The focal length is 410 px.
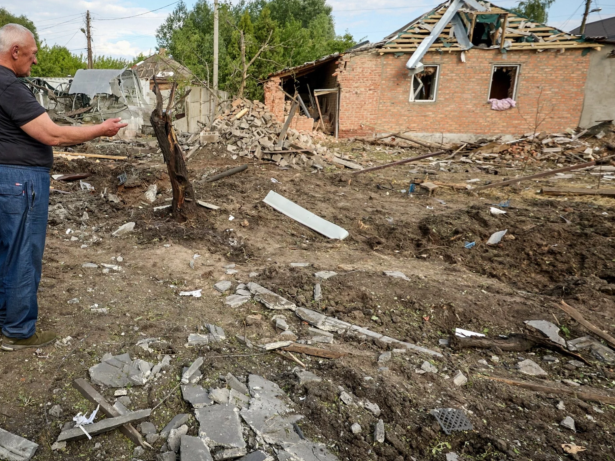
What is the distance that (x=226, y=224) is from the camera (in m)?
6.17

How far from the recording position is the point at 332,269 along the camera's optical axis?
4.67m

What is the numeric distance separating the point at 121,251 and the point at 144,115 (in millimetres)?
17595

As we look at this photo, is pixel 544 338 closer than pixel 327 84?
Yes

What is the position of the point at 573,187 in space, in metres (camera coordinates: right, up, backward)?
(5.86, 0.94, -8.76)

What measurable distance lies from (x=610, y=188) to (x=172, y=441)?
1058 centimetres

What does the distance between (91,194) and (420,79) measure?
1214cm

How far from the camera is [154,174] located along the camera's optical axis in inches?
335

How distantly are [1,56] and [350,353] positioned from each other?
9.84 ft

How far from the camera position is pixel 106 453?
2.08 m

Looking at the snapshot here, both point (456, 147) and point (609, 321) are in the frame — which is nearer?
point (609, 321)

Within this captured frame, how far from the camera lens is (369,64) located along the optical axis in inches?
574

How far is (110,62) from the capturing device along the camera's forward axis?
40.6 m

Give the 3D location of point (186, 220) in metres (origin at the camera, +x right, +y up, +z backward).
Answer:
(-1.72, 0.15, -5.92)

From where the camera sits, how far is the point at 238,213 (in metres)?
6.58

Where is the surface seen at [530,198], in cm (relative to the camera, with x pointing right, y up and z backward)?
(465, 67, -832)

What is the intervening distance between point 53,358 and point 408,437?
2307 millimetres

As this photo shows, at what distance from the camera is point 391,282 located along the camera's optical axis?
420cm

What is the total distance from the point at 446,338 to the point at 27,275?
3.14 m

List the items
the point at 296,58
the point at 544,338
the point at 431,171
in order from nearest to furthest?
the point at 544,338 → the point at 431,171 → the point at 296,58

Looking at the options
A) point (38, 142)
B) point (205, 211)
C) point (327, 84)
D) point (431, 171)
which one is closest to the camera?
point (38, 142)

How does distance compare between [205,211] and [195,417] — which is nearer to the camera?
[195,417]

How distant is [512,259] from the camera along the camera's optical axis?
5227 millimetres
